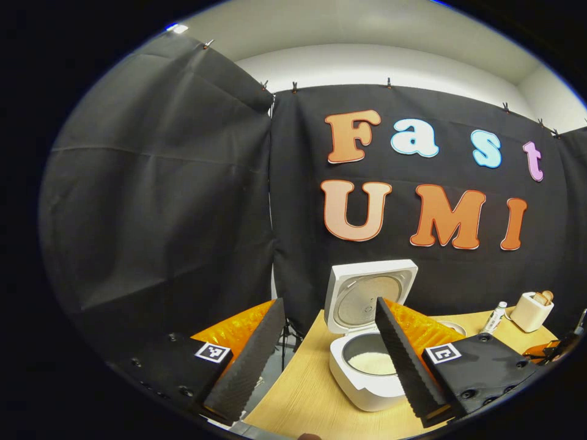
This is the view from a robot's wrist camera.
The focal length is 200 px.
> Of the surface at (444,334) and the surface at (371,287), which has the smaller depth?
The surface at (444,334).
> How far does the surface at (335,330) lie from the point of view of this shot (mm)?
443 mm.
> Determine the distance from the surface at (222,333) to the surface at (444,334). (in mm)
130 mm.
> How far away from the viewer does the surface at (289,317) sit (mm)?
1089 mm.
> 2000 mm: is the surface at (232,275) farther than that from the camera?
No.
